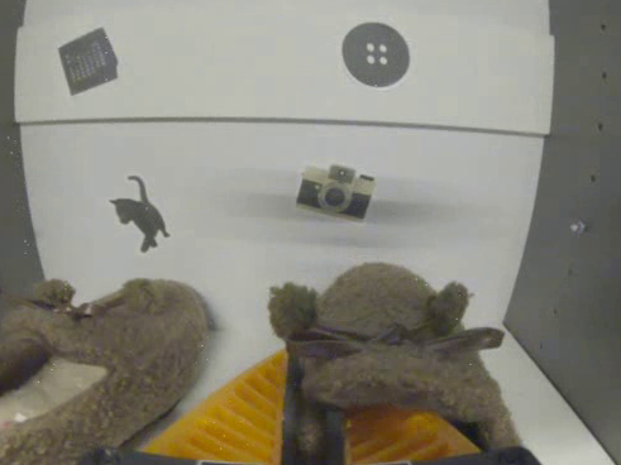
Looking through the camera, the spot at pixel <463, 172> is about 24.0 centimetres away.
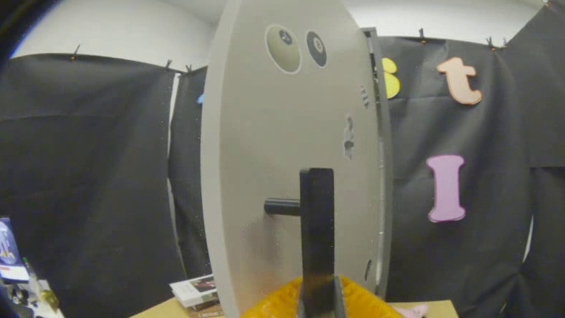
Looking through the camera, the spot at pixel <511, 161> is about 52.5 centimetres away.
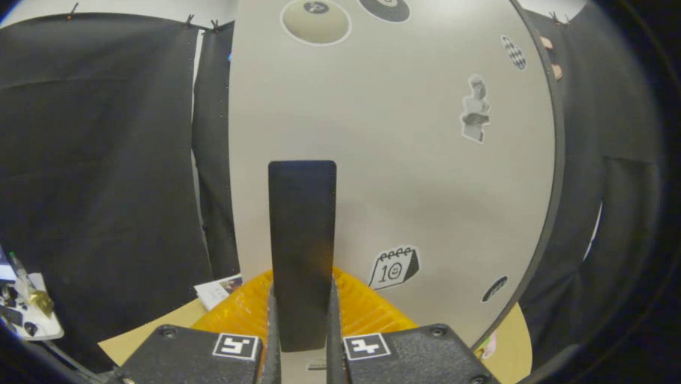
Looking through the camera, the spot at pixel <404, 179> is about 14.8 centimetres away.
